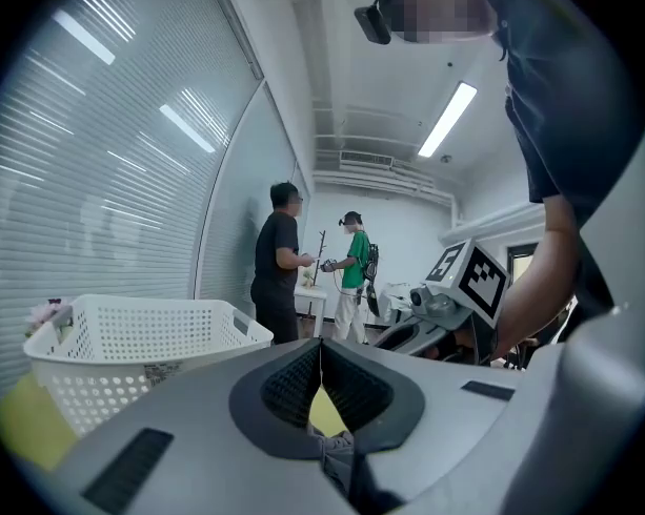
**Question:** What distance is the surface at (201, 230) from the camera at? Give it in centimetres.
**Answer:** The camera is 69.5 cm from the surface at (201, 230).

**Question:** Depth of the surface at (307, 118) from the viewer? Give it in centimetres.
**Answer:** Roughly 190.5 cm from the viewpoint.

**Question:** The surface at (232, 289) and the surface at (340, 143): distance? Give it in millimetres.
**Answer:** About 3021 mm apart.

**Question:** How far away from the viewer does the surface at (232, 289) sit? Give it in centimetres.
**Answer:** Its depth is about 101.2 cm.

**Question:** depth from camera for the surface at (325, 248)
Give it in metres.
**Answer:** I'd say 3.002 m.

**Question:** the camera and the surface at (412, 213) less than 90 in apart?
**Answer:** No

